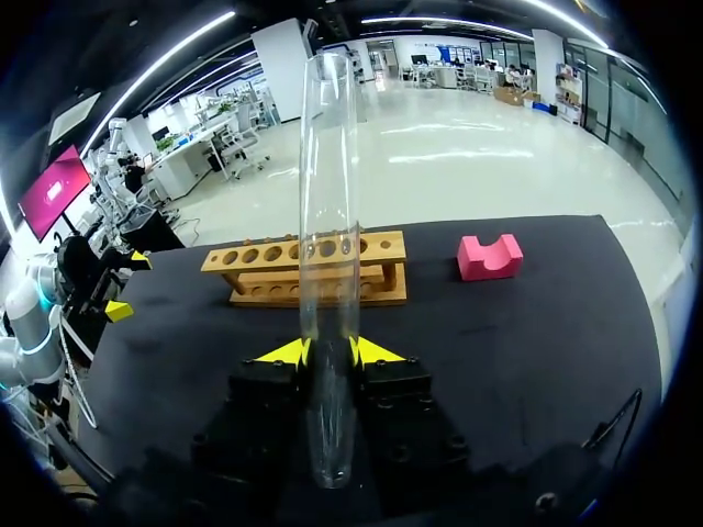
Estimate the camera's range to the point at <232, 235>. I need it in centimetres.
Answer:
About 185.6 centimetres
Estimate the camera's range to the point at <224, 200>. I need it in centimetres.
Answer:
About 237.4 centimetres
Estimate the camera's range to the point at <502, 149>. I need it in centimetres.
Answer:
About 202.9 centimetres
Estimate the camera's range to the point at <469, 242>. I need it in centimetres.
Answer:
About 24.8 centimetres
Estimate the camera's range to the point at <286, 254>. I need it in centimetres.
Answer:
About 23.6 centimetres
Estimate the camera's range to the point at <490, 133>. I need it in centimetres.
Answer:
About 235.0 centimetres
